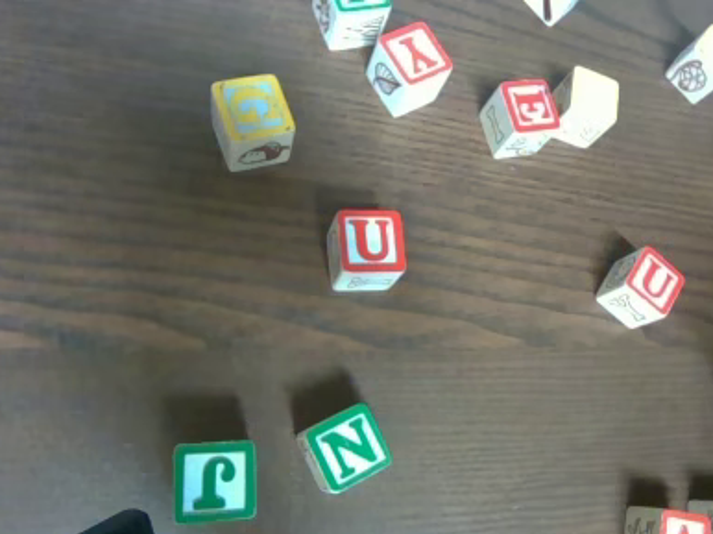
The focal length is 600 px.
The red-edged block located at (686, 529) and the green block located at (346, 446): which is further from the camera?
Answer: the red-edged block
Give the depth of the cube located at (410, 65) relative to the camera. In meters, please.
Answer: 0.304 metres
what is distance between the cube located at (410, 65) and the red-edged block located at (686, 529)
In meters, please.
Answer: 0.272 metres
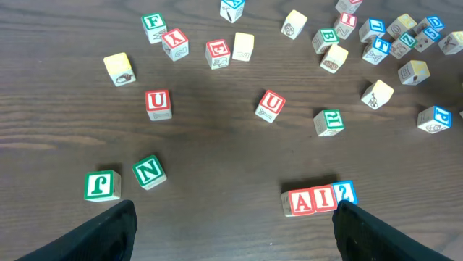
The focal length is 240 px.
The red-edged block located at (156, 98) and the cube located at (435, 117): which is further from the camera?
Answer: the cube
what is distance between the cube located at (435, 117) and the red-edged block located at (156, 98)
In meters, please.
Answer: 0.425 metres
